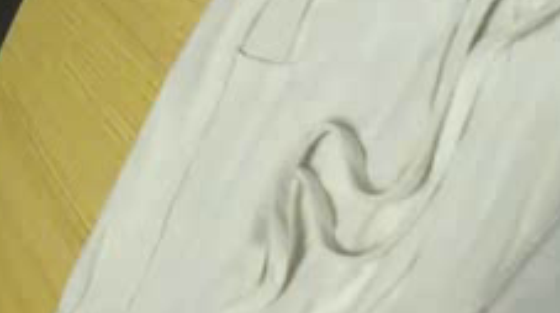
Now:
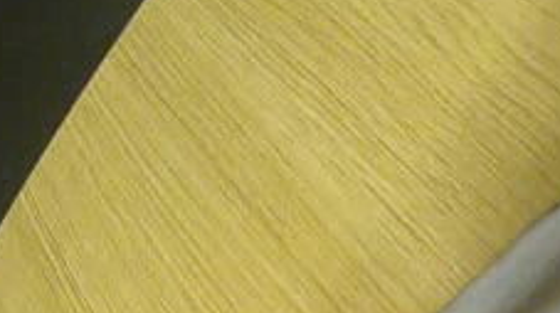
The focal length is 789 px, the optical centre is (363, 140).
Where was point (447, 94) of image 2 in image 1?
out of view
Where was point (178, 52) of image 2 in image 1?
out of view
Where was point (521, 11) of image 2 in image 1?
out of view
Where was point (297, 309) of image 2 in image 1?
[139, 77]
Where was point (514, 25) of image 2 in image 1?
out of view
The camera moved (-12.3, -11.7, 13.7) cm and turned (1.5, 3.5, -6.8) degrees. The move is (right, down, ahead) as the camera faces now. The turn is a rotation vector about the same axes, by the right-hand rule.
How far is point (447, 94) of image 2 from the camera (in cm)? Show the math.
In image 1: out of view, so can't triangulate
Depth ≈ 28.1 cm
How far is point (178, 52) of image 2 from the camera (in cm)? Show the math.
In image 1: out of view, so can't triangulate
Depth ≈ 37.7 cm
